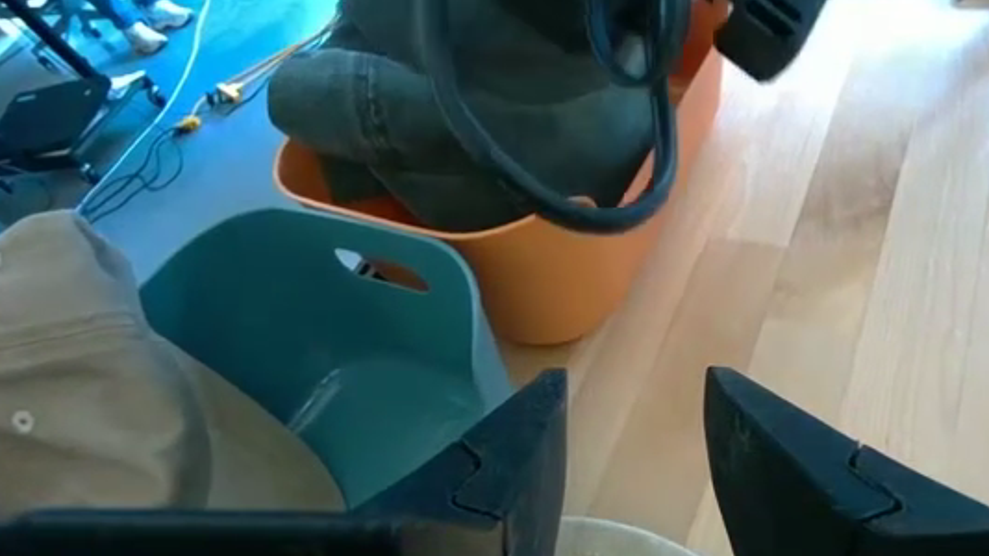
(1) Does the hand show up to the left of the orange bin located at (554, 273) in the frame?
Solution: No
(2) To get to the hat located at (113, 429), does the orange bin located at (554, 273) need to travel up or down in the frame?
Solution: Down
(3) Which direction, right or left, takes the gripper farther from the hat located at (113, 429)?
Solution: Right
